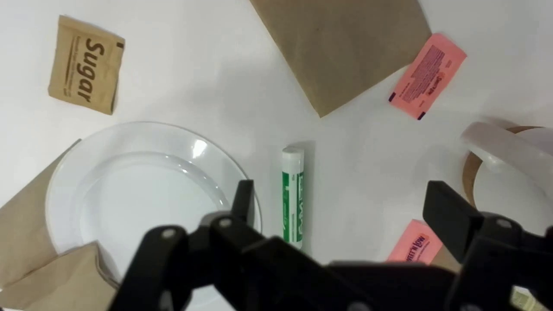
The z-distance from the camera to the green marker near (293, 195) is 26.6 cm.
The distance from the camera to the white plate near (146, 190) comes out to 27.3 cm.
Out of point (423, 288) and point (322, 118), the one further from the camera is point (322, 118).
Relative to the camera, point (131, 33) sits at a depth of 23.8 cm.
Point (178, 127) is at a depth of 25.9 cm.
The distance from the camera to point (466, 91) comes out to 26.0 cm.
The camera is separated from point (387, 213) by 29.0 cm.
